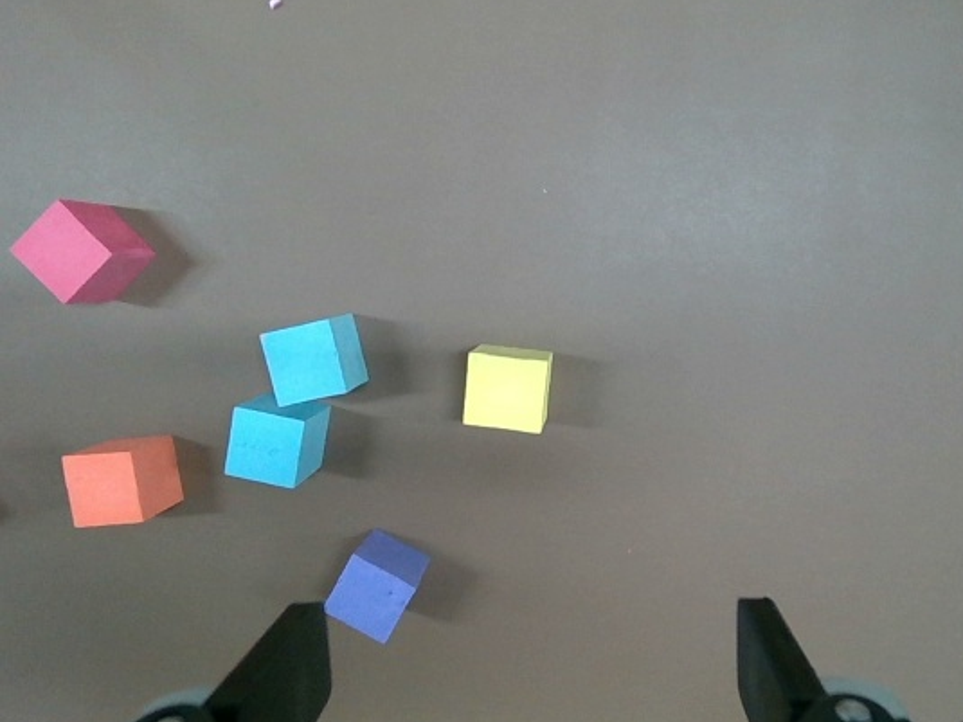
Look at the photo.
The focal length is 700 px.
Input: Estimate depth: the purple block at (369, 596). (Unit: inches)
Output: 22.8 inches
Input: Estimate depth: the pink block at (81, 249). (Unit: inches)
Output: 21.5 inches
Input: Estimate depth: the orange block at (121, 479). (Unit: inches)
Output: 22.4 inches
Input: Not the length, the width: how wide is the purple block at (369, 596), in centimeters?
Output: 5.8 centimeters
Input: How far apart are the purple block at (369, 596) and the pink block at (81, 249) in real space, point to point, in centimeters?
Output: 36.1 centimeters
